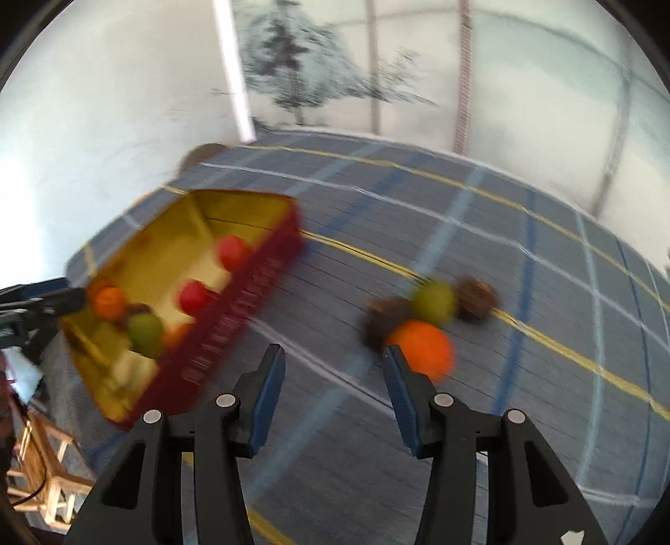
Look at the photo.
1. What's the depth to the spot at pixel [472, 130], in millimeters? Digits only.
601
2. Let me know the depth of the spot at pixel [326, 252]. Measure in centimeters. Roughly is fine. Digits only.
25
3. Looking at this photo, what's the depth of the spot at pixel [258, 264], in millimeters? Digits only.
191
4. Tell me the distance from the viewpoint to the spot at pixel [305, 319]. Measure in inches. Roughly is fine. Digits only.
8
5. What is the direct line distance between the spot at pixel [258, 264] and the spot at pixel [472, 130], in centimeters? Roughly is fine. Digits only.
78
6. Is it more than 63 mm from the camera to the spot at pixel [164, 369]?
yes
